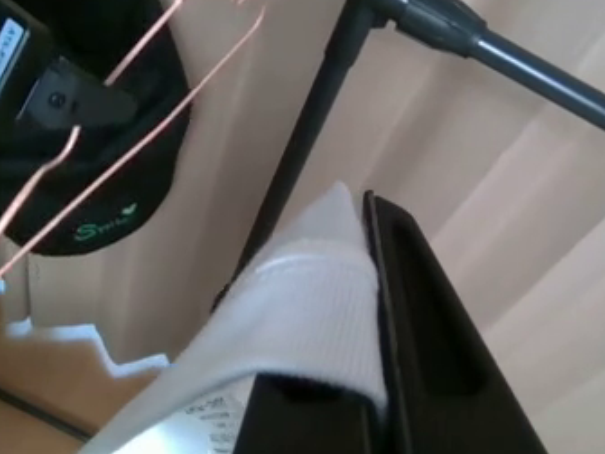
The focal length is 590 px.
point (418, 24) or point (201, 89) farther away = point (201, 89)
farther item, point (551, 151) vs point (241, 100) = point (241, 100)
point (127, 15) depth (centimetres) = 58.8
range point (96, 151) to point (127, 15) (centimetres) = 16.6
farther from camera (point (127, 216) vs point (96, 151)) = point (127, 216)
point (241, 100) distance from point (418, 24) (centimetres) = 51.5
point (201, 89) to point (551, 151) dist (centimetres) = 45.8
